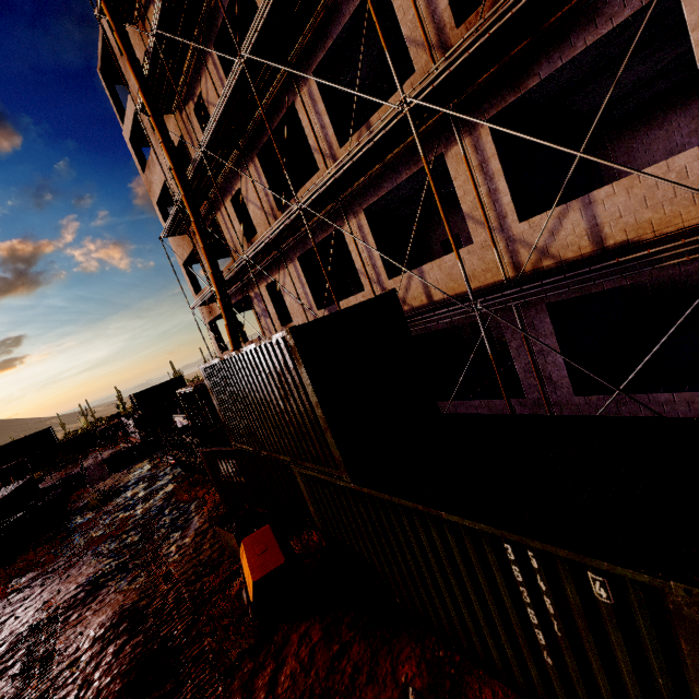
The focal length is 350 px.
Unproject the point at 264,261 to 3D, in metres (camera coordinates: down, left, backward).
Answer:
(-3.69, 3.56, -14.69)

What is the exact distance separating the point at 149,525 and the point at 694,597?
1697 centimetres

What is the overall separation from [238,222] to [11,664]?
15.6 metres

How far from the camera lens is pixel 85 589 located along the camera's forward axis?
10836 mm

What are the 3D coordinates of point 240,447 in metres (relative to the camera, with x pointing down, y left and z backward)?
(2.79, 3.10, -9.96)

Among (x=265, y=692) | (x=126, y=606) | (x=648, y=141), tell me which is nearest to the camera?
(x=265, y=692)

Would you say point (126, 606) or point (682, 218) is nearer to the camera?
point (682, 218)

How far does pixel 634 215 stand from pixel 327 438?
21.3ft

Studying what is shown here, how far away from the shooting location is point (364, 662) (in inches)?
214

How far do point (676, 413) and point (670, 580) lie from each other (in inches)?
227

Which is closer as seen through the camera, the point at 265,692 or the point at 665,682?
the point at 665,682

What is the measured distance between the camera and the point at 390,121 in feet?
22.9

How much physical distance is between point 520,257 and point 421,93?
3802 mm

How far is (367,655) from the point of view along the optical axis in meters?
5.51

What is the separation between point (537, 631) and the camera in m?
3.56

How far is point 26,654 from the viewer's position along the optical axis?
29.2ft

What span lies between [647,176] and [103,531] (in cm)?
2113

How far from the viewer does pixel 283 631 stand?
6.54m

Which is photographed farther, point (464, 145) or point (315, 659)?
point (464, 145)

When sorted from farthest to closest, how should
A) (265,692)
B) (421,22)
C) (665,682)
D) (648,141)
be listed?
1. (648,141)
2. (421,22)
3. (265,692)
4. (665,682)

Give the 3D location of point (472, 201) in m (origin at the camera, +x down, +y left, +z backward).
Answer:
(-3.36, -2.79, -7.93)

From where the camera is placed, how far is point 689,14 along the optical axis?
4.89 meters

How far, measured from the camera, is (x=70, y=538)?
1638cm
